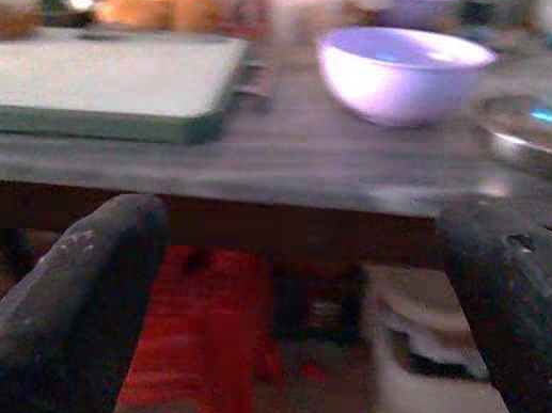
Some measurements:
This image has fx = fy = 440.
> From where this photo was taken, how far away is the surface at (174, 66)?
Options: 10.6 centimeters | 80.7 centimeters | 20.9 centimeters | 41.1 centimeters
41.1 centimeters
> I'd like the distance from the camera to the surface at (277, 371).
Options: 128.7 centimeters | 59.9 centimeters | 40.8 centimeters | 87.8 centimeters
87.8 centimeters
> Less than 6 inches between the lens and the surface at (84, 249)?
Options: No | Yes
Yes
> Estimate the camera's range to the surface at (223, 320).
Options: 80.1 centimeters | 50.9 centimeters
50.9 centimeters
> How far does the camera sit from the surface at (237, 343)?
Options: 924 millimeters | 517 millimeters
517 millimeters
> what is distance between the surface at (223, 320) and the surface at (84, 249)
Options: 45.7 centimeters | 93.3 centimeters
45.7 centimeters
